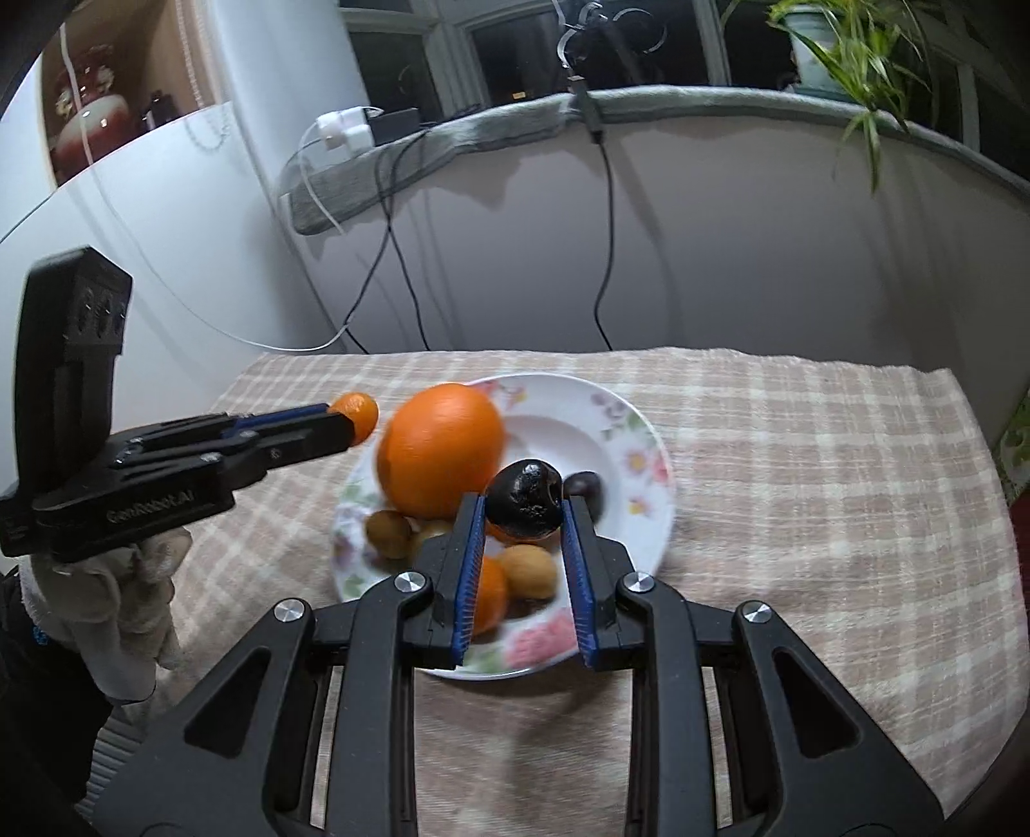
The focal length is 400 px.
### From the big orange seen at [441, 445] to the dark fruit seen at [523, 495]: what is the 3D move in camera-relative left/right, up/down and forward/back?
(A) 3.7 cm to the left, 0.8 cm down, 6.5 cm back
(B) 3.7 cm to the right, 0.8 cm down, 6.5 cm back
(B)

### Would you say the dark fruit seen at [523, 495] is wider than 5 cm?
(A) Yes
(B) No
(B)

### If the dark fruit seen at [523, 495] had to go to where the plate seen at [566, 422] is, what would the move be in the camera's left/right, up/down and forward/back directions?
(A) 2.7 cm to the right, 1.7 cm up, 11.5 cm forward
(B) 2.7 cm to the left, 1.7 cm up, 11.5 cm forward
(A)

